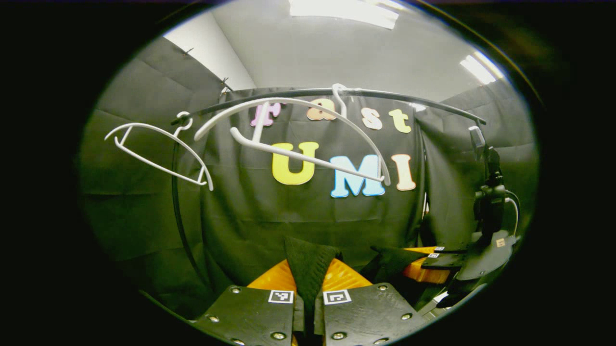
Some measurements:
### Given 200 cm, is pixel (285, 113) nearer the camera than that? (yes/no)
Yes

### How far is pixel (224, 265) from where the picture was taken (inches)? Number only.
34

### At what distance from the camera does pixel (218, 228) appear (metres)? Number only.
0.87

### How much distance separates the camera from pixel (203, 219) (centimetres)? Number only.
85

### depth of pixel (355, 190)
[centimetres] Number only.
93

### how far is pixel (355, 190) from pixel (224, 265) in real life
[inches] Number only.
45

